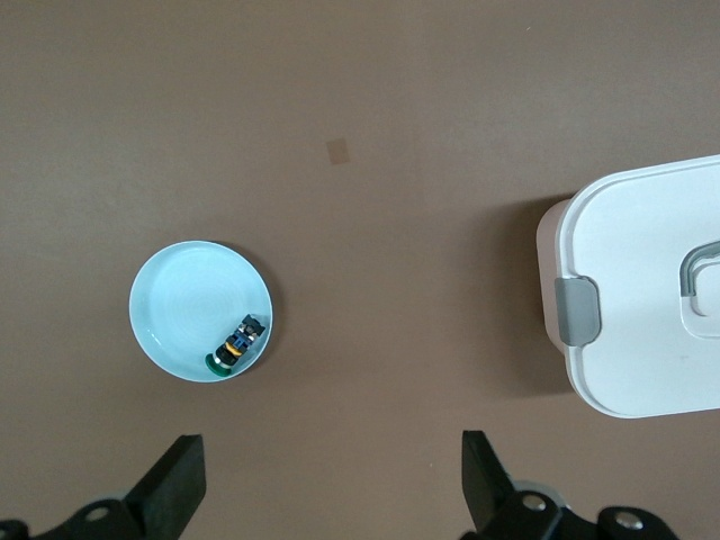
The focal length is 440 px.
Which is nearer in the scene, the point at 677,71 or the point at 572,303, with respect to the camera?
the point at 572,303

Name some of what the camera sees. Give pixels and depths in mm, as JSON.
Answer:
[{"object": "blue plate", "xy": [186, 305], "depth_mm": 570}]

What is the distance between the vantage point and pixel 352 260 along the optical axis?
555mm

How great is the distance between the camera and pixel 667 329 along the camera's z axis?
0.40 metres

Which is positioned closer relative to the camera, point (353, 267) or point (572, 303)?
point (572, 303)

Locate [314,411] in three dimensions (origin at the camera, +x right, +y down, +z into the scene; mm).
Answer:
(-66, 184, 588)

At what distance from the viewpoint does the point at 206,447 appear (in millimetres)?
602

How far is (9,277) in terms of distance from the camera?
0.57 meters

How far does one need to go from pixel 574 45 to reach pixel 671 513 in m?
0.63

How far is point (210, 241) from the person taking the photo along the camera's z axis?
0.56 m

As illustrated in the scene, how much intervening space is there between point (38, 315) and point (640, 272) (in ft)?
2.35

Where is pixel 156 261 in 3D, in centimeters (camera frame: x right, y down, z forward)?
(-26.5, -1.7, 55.7)

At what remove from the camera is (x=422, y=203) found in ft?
1.78

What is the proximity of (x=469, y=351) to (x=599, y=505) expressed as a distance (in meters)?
0.29

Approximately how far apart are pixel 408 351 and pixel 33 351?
0.51m

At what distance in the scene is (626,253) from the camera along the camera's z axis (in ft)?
1.28

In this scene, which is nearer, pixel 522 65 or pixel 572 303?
pixel 572 303

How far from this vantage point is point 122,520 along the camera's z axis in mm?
100
